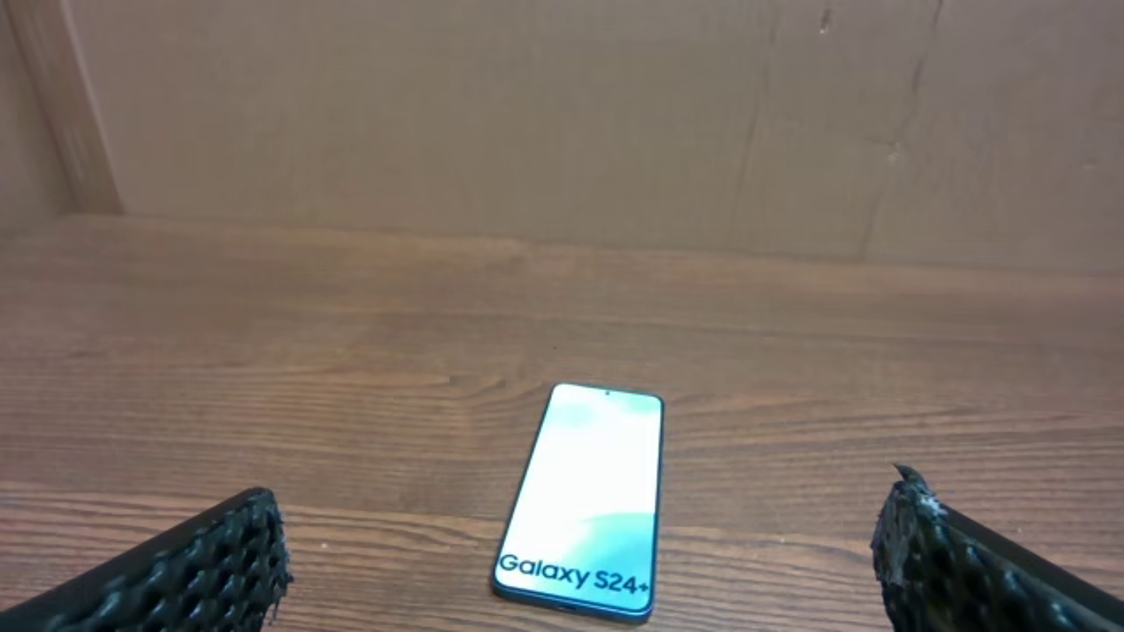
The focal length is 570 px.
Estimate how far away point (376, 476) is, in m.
0.320
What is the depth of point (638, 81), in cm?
53.8
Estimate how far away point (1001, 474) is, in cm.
34.3
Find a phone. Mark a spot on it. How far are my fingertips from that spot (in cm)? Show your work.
Where the fingertips would meet: pixel (557, 519), depth ≈ 9.5 cm
Phone: pixel (575, 555), depth ≈ 27.2 cm
Forward = object depth - fingertip depth = 27.2 - 9.5 = 17.7 cm
Right of the fingertips ≈ 0.7 cm
Down from the fingertips ≈ 8.0 cm
Total distance = sqrt(forward^2 + right^2 + down^2) = sqrt(17.7^2 + 0.7^2 + 8.0^2) = 19.4 cm
